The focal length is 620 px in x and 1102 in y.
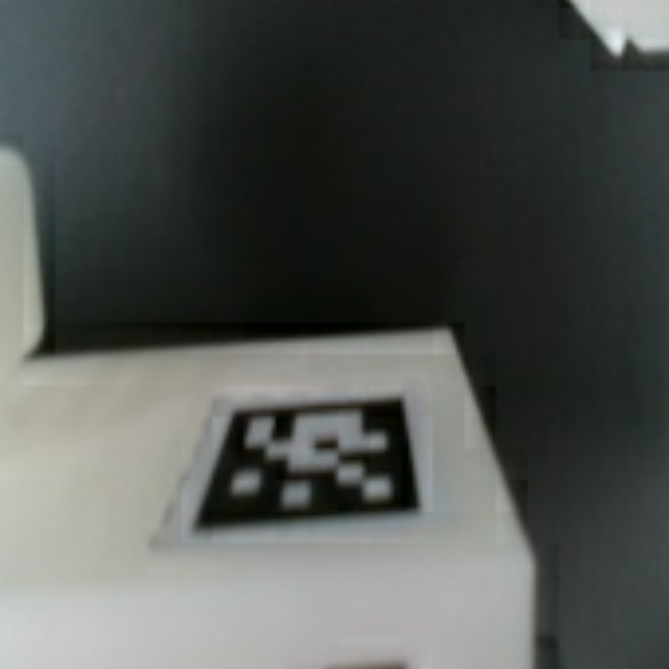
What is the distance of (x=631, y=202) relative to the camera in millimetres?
96

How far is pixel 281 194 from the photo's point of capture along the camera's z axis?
0.098 metres

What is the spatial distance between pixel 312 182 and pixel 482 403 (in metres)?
0.034

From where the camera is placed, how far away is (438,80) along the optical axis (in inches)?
3.75

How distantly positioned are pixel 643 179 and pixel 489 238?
2.5cm

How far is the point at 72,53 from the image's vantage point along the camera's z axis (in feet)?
0.318

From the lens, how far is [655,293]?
0.320ft

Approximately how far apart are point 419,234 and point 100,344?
0.052m

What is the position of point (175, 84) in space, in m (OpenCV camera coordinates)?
(-0.024, -0.021, 0.097)

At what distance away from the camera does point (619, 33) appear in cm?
9.1

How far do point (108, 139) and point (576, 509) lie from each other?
8.3cm

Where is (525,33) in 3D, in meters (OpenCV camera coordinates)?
(0.029, -0.026, 0.094)

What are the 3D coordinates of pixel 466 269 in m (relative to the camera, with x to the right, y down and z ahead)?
(0.021, -0.006, 0.098)

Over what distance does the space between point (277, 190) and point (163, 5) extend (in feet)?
0.074

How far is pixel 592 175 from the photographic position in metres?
0.096

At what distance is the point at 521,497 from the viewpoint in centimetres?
10.2

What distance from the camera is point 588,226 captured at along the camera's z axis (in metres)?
0.097

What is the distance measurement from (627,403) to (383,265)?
1.67 inches
